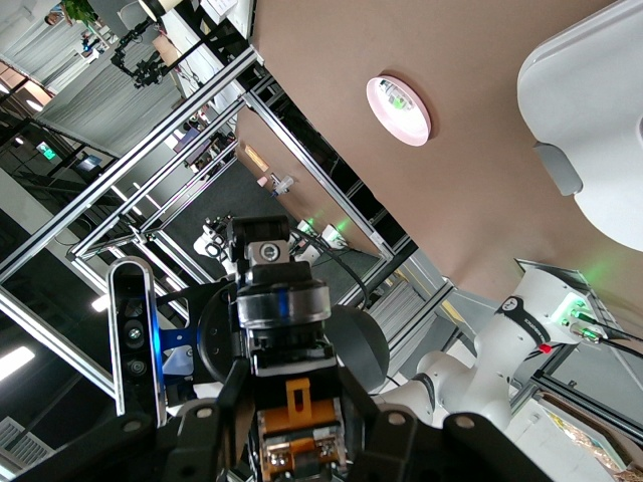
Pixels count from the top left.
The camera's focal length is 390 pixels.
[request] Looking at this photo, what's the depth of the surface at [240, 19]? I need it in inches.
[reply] about 47.0 inches
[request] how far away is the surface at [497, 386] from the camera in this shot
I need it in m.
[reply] about 0.807 meters
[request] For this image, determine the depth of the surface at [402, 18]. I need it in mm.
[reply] about 648 millimeters
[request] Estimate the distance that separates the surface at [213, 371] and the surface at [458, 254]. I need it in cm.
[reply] about 110.5 centimeters
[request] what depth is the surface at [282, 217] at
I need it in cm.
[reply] about 20.9 centimeters
